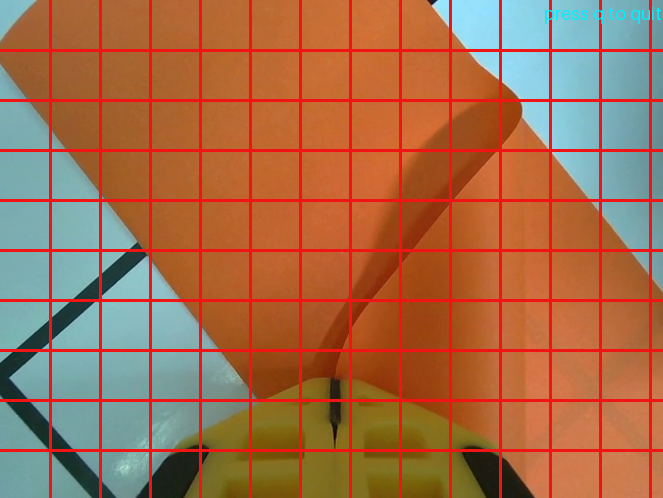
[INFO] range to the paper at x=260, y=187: 10.0 cm
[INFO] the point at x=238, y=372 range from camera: 9.6 cm
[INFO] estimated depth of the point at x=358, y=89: 10.4 cm
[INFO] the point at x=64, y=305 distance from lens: 9.6 cm
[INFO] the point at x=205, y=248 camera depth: 9.8 cm
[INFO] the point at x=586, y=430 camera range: 9.9 cm
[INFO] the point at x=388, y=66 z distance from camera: 10.5 cm
